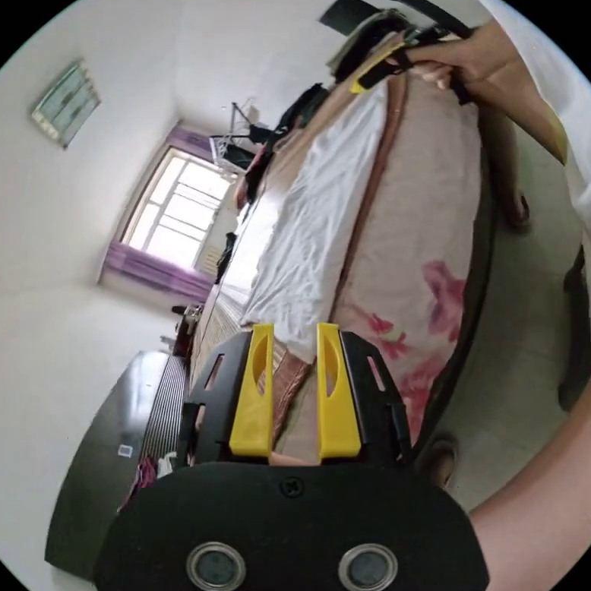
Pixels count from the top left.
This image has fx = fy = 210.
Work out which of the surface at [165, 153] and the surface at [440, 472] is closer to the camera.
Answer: The surface at [440, 472]
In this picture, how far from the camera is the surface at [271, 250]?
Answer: Around 59 centimetres
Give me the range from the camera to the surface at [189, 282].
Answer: Around 429 centimetres
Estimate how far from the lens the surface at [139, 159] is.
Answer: Around 317 centimetres
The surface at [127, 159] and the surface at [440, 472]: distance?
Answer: Around 530 centimetres
